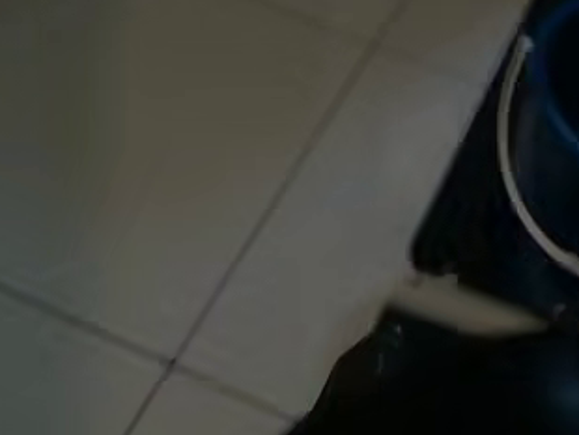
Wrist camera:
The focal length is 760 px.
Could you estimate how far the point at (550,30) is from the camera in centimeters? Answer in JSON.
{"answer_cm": 66.3}

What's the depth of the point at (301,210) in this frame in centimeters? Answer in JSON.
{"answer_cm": 91.5}

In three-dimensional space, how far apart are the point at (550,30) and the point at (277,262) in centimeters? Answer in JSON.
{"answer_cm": 39.3}

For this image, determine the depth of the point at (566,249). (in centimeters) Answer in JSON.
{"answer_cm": 65.2}

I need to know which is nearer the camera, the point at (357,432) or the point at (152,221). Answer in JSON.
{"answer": "point at (357,432)"}

